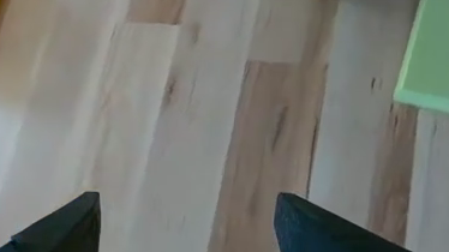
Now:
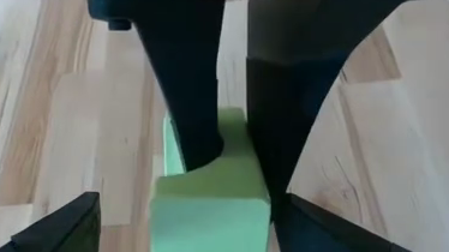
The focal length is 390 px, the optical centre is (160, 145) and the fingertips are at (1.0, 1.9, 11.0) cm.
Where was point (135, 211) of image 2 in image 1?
[307, 53]
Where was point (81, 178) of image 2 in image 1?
[240, 8]
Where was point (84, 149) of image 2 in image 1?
out of view
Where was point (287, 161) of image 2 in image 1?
out of view
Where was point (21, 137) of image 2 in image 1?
out of view
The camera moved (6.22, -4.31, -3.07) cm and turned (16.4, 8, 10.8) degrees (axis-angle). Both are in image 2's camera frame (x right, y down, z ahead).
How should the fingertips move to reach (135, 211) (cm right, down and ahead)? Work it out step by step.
Match in image 1: (307, 53)
Lens distortion: small
With the camera's turn undone = (307, 53) rotated by (-16.4, -8, -10.8) degrees = (236, 148)
Disparity in x = 236 - 135 = 101 px
Pixels from centre = 236 - 160 = 76 px
Depth = (focal length · move right - pixels from centre · move ahead) / disparity = (390 · 6.22 - 76 · (-3.07)) / 101 = (2425.8 - (-233.32)) / 101 = 2659.12 / 101 = 26.3 cm
Right of the camera = (x - centre x) · depth / focal length = (135 - 160) · 26.3 / 390 = -1.7 cm
Down from the camera = (y - centre y) · depth / focal length = (211 - 145) · 26.3 / 390 = 4.5 cm
Offset = (right, down, depth) - fingertips = (-1.7, 4.5, 26.3) - (1.0, 1.9, 11.0) = (-2.7, 2.6, 15.3) cm
Between the fingers? no
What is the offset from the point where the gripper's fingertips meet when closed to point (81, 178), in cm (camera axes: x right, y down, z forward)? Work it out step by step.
Match in image 1: (240, 8)
Lens distortion: small
With the camera's turn undone = (240, 8) rotated by (-16.4, -8, -10.8) degrees = (167, 119)
Disparity in x = 167 - 81 = 86 px
Pixels from centre = 167 - 160 = 7 px
Depth = (focal length · move right - pixels from centre · move ahead) / disparity = (390 · 6.22 - 7 · (-3.07)) / 86 = (2425.8 - (-21.49)) / 86 = 2447.29 / 86 = 28.5 cm
Right of the camera = (x - centre x) · depth / focal length = (81 - 160) · 28.5 / 390 = -5.8 cm
Down from the camera = (y - centre y) · depth / focal length = (178 - 145) · 28.5 / 390 = 2.4 cm
Offset = (right, down, depth) - fingertips = (-5.8, 2.4, 28.5) - (1.0, 1.9, 11.0) = (-6.8, 0.5, 17.5) cm
Between the fingers? no
